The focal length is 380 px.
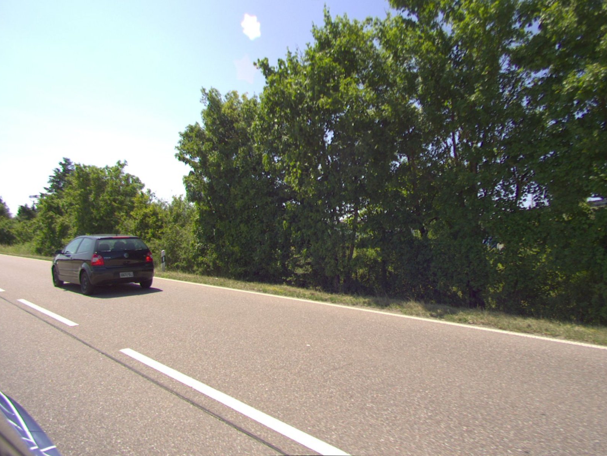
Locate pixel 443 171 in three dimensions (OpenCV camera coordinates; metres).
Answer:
(3.55, -1.38, 9.46)

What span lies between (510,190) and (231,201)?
8960 millimetres

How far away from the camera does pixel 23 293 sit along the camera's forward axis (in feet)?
32.5

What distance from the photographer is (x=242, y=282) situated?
1264 centimetres

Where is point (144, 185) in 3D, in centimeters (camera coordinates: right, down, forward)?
(-1025, -267, 2487)

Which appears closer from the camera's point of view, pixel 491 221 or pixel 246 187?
pixel 491 221

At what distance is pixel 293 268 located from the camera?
11135mm

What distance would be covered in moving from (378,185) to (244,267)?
6129mm

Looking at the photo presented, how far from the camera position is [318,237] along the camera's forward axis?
10.5 meters

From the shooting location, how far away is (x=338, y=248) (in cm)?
1031

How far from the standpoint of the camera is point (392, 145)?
8553mm

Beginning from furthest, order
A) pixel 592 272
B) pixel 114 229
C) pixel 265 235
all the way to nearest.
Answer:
1. pixel 114 229
2. pixel 265 235
3. pixel 592 272

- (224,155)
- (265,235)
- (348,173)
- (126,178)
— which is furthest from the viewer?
(126,178)

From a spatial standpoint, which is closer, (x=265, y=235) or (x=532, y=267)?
(x=532, y=267)

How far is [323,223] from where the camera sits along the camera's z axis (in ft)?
33.8

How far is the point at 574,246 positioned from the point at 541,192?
1323mm

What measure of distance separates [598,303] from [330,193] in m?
6.18

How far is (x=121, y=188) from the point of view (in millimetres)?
25475

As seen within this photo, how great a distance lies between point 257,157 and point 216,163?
4.56ft

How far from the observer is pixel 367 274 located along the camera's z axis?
10585mm

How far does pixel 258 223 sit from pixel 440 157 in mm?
6074

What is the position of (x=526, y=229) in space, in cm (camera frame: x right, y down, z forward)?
(442, 2, 735)

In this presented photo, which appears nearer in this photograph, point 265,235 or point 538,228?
point 538,228
